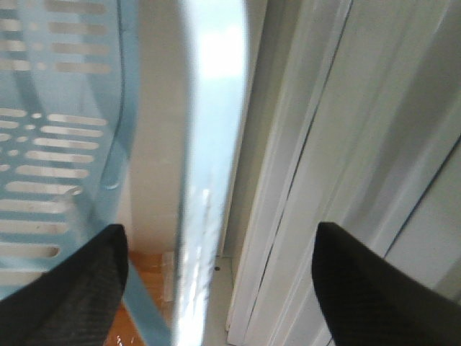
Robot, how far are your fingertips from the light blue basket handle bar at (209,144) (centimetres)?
About 5.0 cm from the light blue basket handle bar at (209,144).

